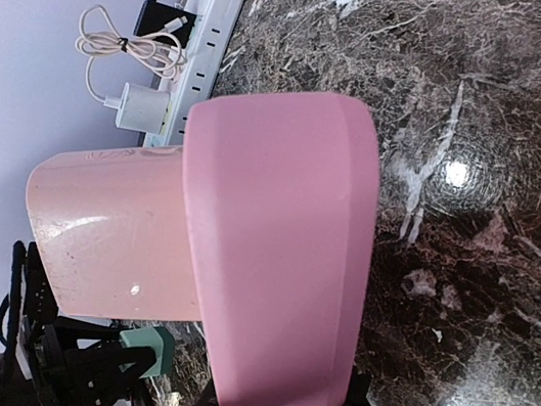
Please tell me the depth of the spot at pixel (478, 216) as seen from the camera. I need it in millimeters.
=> Somewhere near 114 mm.
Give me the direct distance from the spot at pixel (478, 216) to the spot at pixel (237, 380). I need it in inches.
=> Close to 4.0 in.
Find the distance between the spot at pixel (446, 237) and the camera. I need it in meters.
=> Its depth is about 0.124 m.
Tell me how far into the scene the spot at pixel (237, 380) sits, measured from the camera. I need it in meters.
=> About 0.066 m.
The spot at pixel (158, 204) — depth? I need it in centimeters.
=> About 6.8 cm.
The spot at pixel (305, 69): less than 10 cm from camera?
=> Nope.
